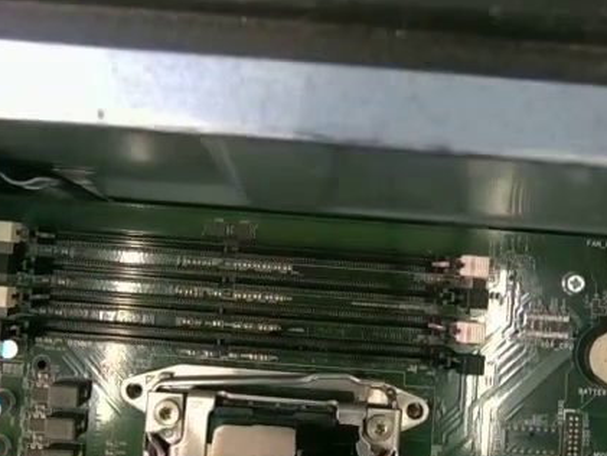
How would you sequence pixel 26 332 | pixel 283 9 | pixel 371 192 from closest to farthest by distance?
pixel 283 9
pixel 371 192
pixel 26 332

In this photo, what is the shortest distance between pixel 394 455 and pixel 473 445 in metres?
0.03

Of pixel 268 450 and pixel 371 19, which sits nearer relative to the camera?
pixel 371 19

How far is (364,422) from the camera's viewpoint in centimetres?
18.4

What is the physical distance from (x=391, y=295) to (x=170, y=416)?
82 millimetres

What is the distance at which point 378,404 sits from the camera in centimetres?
18.8

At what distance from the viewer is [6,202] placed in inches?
7.53

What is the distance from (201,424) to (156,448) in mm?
17

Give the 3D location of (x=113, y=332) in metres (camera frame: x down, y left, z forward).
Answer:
(0.035, 0.064, 0.189)

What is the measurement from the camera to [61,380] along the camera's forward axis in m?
0.19

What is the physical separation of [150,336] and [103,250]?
0.109ft

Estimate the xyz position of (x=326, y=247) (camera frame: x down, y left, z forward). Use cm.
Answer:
(0.7, -0.8, 19.3)

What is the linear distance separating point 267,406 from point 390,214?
0.07 m

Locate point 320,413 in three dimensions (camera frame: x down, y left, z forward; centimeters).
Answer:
(5.9, -0.5, 18.1)

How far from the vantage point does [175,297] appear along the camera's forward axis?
0.19m

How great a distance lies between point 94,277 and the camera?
0.19m

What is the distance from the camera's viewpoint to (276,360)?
0.625 feet

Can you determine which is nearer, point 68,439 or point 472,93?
point 472,93

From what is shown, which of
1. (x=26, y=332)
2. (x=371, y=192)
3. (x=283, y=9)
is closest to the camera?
(x=283, y=9)

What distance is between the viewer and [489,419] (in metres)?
0.19

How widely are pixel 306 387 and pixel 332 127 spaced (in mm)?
154

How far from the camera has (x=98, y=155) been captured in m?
0.14

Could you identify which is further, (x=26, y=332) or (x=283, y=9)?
(x=26, y=332)
